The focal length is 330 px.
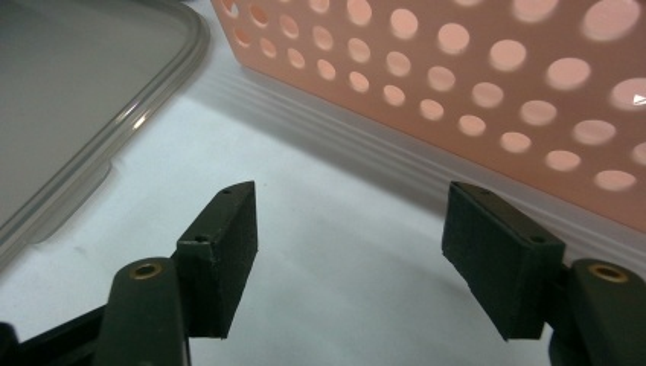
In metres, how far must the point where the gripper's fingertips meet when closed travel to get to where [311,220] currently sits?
0.022

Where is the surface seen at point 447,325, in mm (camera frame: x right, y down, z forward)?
(41, 46, 107)

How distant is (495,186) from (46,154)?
197 millimetres

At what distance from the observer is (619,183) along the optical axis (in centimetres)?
10.0

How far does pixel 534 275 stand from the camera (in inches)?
2.61

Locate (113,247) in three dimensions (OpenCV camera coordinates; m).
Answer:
(-0.081, 0.025, 0.129)

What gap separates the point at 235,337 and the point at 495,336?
0.084 metres

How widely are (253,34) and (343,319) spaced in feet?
0.391

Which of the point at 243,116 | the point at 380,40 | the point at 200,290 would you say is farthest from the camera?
the point at 243,116

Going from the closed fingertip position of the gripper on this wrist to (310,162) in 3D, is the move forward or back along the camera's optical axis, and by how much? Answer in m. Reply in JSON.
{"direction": "forward", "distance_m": 0.028}

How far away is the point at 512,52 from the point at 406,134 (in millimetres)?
59

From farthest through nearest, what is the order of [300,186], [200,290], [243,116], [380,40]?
1. [243,116]
2. [300,186]
3. [380,40]
4. [200,290]

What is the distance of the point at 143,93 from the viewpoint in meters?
0.165

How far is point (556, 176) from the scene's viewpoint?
0.112 meters

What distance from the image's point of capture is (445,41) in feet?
0.308

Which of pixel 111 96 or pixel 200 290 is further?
pixel 111 96

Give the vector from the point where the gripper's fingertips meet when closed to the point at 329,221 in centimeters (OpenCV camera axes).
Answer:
(-0.6, 0.8, 1.5)

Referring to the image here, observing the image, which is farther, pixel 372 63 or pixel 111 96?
pixel 111 96

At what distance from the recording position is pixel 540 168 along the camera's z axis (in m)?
0.113

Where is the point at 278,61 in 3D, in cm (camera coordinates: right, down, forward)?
(-2.0, -5.4, 14.8)

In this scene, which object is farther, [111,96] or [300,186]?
[111,96]

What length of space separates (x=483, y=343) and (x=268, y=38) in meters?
0.137

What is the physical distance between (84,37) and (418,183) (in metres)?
0.206

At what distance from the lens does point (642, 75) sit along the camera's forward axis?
0.074 meters

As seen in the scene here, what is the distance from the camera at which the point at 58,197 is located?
139 millimetres

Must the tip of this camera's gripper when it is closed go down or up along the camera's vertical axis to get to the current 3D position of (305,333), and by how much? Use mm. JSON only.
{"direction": "down", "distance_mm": 43}

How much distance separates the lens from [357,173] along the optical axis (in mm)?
136
